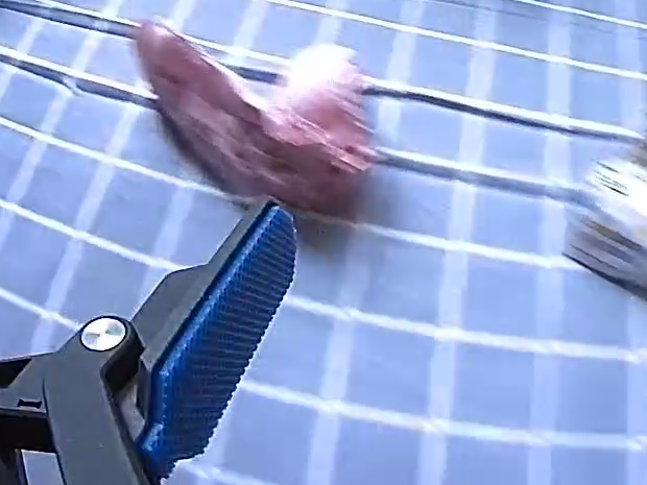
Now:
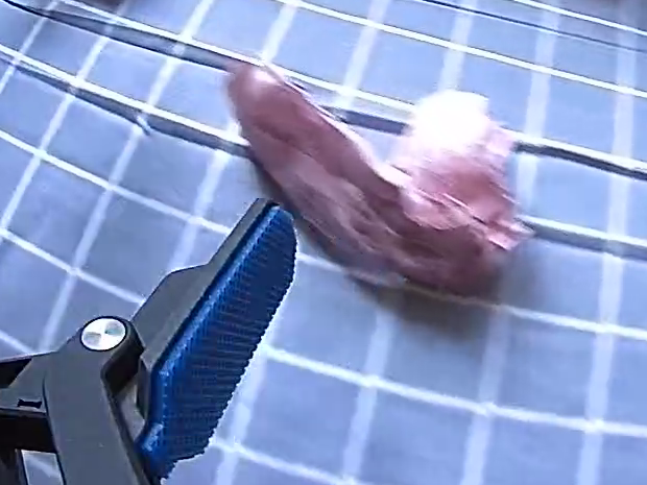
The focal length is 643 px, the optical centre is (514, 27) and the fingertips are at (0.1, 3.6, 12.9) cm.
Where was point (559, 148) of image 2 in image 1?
[419, 93]
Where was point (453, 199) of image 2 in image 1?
[310, 124]
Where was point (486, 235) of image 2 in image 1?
[340, 156]
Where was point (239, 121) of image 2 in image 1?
[146, 75]
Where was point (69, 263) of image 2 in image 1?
[5, 200]
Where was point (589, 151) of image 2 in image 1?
[446, 95]
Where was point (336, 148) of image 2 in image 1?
[217, 84]
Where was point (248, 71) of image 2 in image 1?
[150, 27]
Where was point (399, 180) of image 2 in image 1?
[261, 106]
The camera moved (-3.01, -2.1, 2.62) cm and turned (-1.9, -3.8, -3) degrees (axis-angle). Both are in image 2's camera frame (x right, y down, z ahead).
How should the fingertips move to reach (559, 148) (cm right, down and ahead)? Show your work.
Match in image 1: (419, 93)
Lens distortion: small
With the camera's turn undone = (419, 93) rotated by (1.9, 3.8, 3) degrees = (460, 67)
Shift in x = 460 - 559 = -99 px
Pixels from centre = 460 - 514 = -54 px
Depth = (focal length × move right - pixels from centre × move ahead) / shift = (643 × (-3.01) - (-54) × 2.62) / (-99) = (-1935.43 - (-141.48)) / (-99) = -1793.95 / (-99) = 18.1 cm
Right of the camera = (x - centre x) × depth / focal length = (559 - 514) × 18.1 / 643 = 1.3 cm
Down from the camera = (y - centre y) × depth / focal length = (148 - 27) × 18.1 / 643 = 3.4 cm
From the fingertips = (right, down, depth) - fingertips = (1.3, 3.4, 18.1) - (0.1, 3.6, 12.9) = (1.2, -0.2, 5.2) cm
Would closing now pinch that exact spot? no
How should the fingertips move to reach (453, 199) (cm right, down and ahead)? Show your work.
Match in image 1: (310, 124)
Lens distortion: small
With the camera's turn undone = (310, 124) rotated by (1.9, 3.8, 3) degrees = (353, 91)
Shift in y = 91 - 199 = -108 px
Pixels from centre = 91 - 27 = 64 px
Depth = (focal length × move down - pixels from centre × move ahead) / shift = (643 × (-2.1) - 64 × 2.62) / (-108) = (-1350.3 - 167.68) / (-108) = -1517.98 / (-108) = 14.1 cm
Right of the camera = (x - centre x) × depth / focal length = (453 - 514) × 14.1 / 643 = -1.3 cm
Down from the camera = (y - centre y) × depth / focal length = (199 - 27) × 14.1 / 643 = 3.8 cm
From the fingertips = (right, down, depth) - fingertips = (-1.3, 3.8, 14.1) - (0.1, 3.6, 12.9) = (-1.4, 0.2, 1.2) cm
Would closing now pinch that exact spot? maybe
